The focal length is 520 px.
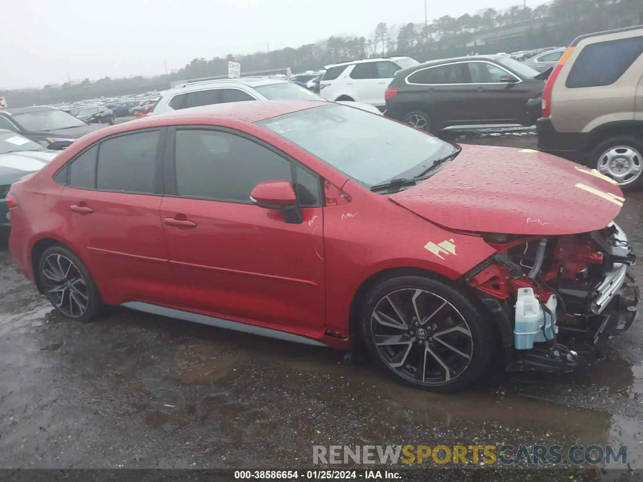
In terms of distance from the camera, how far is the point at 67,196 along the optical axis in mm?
3977

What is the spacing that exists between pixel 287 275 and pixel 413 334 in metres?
0.80

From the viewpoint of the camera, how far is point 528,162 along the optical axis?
11.2 ft

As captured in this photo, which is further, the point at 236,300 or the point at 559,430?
the point at 236,300

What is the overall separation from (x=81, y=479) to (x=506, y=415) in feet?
7.24

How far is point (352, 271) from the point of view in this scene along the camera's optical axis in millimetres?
2859

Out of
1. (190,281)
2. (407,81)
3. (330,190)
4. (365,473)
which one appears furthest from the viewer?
(407,81)

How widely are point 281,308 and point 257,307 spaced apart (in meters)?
0.18

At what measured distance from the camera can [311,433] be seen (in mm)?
2736

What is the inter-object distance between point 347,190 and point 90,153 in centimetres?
221

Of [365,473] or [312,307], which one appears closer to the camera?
[365,473]

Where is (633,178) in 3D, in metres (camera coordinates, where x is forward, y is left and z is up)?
(5.88, -3.54, 0.71)

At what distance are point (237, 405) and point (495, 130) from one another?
970 cm

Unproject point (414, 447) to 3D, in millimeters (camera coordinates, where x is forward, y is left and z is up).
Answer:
(2559, -461, -1022)

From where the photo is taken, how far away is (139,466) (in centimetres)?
267

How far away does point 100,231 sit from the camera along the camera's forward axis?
12.5ft

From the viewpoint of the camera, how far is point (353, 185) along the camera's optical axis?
115 inches

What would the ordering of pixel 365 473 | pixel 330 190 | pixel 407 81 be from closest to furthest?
pixel 365 473
pixel 330 190
pixel 407 81

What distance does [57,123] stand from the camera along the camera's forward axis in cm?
1135

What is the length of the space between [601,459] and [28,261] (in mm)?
4331

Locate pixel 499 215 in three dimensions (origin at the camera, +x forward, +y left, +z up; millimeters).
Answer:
(2605, -896, 127)

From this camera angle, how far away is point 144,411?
311 centimetres

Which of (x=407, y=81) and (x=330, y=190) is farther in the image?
(x=407, y=81)
